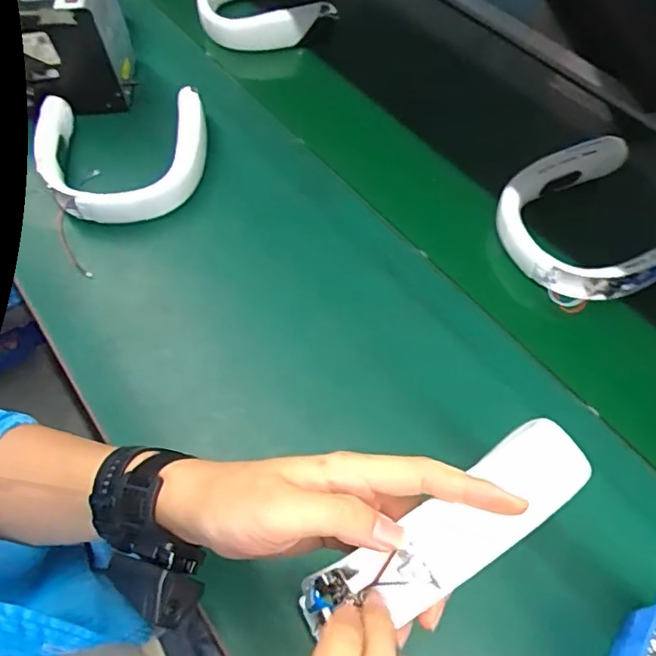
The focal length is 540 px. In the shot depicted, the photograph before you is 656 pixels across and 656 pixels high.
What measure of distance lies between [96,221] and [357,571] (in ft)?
1.756

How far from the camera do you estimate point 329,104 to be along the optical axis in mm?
819

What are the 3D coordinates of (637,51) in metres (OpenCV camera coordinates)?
(0.475, -0.424, 0.835)

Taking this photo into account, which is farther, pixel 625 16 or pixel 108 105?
pixel 625 16

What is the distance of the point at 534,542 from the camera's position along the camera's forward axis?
0.510 m

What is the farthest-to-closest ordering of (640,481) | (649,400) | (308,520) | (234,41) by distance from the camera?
(234,41), (649,400), (640,481), (308,520)

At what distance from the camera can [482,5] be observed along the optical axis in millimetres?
917

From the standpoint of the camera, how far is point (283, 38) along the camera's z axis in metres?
0.830

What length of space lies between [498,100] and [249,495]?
2.859 ft

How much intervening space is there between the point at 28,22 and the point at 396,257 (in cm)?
52.7

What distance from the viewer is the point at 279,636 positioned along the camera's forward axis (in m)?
0.441

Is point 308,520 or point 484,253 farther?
point 484,253

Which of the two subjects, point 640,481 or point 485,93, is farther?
point 485,93

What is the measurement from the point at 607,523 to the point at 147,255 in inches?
22.89

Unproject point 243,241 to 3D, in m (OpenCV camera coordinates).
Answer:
(-0.106, -0.109, 0.687)

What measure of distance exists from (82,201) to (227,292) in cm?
19.4

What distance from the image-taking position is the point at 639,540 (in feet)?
1.606

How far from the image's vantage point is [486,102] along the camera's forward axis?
95.0cm

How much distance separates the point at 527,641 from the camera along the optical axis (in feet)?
1.529

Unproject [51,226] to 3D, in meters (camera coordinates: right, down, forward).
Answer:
(-0.336, -0.123, 0.661)

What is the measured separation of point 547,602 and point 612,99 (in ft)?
2.285

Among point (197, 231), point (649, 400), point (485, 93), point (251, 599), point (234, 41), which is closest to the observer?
point (251, 599)

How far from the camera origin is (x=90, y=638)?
14.50 inches
